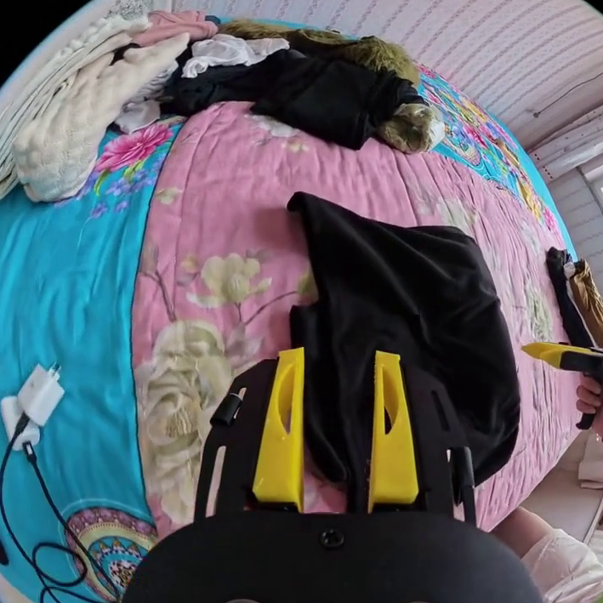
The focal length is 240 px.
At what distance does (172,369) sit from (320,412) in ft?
0.58

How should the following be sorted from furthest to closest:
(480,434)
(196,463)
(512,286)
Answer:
(512,286)
(480,434)
(196,463)

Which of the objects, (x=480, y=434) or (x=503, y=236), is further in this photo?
(x=503, y=236)

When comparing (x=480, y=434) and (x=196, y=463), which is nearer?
(x=196, y=463)

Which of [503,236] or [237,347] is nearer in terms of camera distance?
[237,347]

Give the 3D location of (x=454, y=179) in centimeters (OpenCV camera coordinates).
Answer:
(40.4, -36.8, 54.5)

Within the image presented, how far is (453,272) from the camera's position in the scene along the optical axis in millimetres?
321

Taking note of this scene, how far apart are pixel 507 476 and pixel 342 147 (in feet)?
2.58

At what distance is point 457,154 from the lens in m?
0.62

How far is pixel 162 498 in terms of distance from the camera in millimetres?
178

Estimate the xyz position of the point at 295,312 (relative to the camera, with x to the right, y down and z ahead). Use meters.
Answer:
(-0.007, 0.013, 0.283)

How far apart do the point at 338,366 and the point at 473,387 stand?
22.4 centimetres

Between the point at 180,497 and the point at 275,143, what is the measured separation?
0.54 metres

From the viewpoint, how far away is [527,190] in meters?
0.84

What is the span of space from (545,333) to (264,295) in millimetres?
833

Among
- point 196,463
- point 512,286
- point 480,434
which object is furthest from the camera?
point 512,286

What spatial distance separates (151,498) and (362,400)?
277mm

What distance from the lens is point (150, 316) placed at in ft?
0.84

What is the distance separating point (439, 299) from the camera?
314mm

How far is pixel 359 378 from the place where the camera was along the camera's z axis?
0.27 m

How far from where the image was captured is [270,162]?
37.4 cm

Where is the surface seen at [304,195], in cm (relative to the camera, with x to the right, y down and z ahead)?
(0.0, -14.3, 31.1)

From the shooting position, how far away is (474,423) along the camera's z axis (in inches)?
10.64
